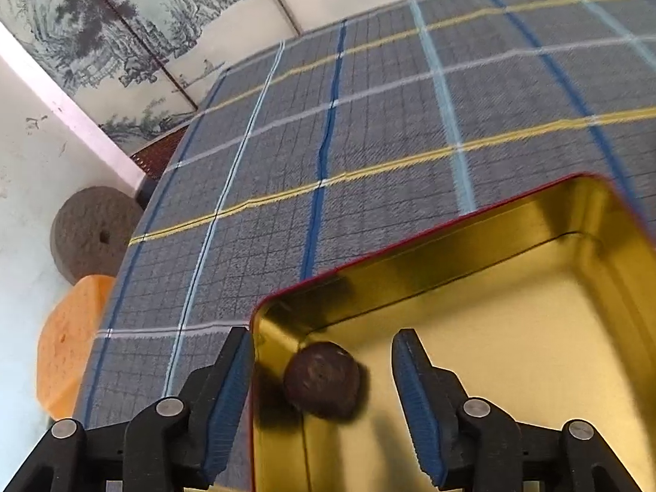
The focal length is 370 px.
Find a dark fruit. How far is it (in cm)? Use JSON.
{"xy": [324, 377], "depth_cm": 14.4}
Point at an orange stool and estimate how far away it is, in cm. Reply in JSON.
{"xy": [71, 325], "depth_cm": 58.6}
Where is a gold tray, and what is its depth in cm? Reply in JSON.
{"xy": [546, 298], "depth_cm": 14.2}
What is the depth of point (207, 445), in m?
0.07
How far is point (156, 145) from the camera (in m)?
1.48
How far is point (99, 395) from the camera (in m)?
0.23
